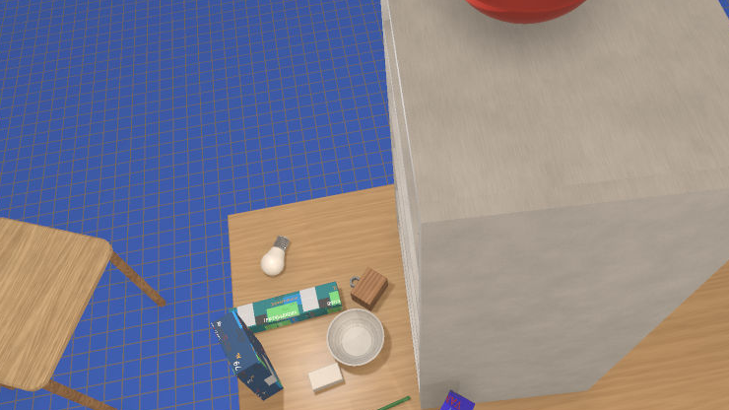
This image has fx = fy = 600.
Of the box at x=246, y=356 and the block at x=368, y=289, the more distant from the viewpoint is the block.
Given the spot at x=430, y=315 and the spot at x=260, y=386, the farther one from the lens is the spot at x=260, y=386.
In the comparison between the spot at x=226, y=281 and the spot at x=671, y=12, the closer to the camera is the spot at x=671, y=12.
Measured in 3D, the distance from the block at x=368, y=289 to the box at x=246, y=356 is 268 mm.
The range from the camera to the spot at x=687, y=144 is 432 mm.
